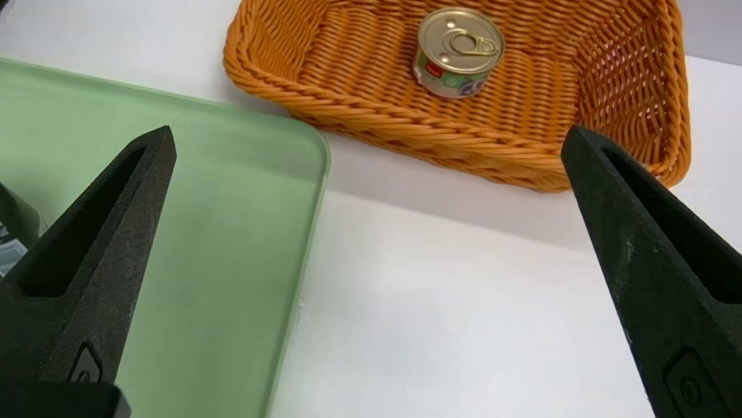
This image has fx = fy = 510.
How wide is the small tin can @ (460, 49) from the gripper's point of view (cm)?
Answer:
6.1 cm
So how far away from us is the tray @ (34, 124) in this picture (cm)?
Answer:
38.8 cm
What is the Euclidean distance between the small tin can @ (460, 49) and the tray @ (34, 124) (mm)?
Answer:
330 mm
